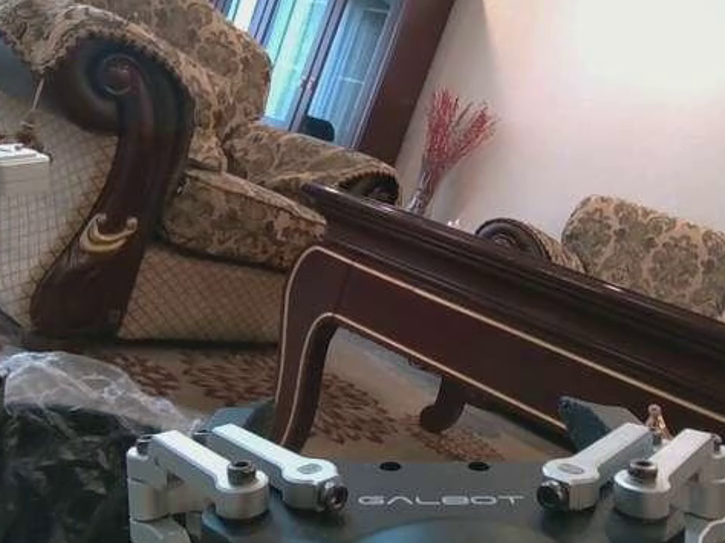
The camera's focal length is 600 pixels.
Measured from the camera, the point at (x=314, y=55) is 11.2 feet away.
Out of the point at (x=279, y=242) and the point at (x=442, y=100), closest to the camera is the point at (x=279, y=242).
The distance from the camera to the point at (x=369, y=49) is 10.8 feet.
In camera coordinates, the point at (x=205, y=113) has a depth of 6.1 feet.
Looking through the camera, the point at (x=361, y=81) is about 10.7 feet away.
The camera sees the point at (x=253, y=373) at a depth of 5.2 feet.
